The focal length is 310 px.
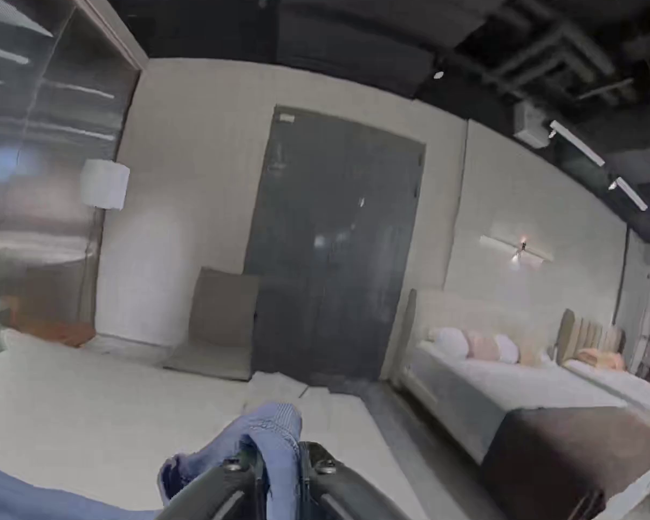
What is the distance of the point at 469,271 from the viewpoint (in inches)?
114.72

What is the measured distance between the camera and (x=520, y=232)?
3.030 m

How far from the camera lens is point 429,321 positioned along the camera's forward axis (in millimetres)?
2616

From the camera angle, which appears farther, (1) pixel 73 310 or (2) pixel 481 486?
(1) pixel 73 310

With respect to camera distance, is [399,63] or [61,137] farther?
[399,63]

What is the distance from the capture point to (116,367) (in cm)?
88.7

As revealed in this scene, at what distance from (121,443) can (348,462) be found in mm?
588

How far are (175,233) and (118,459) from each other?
2.218 metres

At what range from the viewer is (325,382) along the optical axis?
258.0cm

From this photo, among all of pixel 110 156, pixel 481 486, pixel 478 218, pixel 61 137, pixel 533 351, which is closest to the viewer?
pixel 481 486

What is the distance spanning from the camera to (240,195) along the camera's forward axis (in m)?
2.539

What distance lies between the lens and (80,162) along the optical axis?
181.2 centimetres

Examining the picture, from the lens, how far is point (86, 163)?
5.224 feet

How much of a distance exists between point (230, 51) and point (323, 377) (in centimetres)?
323.8

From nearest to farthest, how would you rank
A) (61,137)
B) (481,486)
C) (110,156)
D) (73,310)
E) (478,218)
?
1. (481,486)
2. (61,137)
3. (73,310)
4. (110,156)
5. (478,218)

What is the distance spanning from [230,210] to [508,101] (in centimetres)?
342.8

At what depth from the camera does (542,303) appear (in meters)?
3.125

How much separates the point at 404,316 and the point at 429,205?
108.7 centimetres

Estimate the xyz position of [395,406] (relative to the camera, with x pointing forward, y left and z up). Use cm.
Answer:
(225.0, -59.8, -116.2)

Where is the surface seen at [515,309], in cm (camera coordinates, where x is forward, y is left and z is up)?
(296.1, -210.6, -45.3)

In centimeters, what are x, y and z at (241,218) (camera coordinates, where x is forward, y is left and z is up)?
(254.5, 70.1, 36.8)

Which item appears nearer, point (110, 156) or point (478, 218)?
point (110, 156)

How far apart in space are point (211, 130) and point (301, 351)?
2156 mm
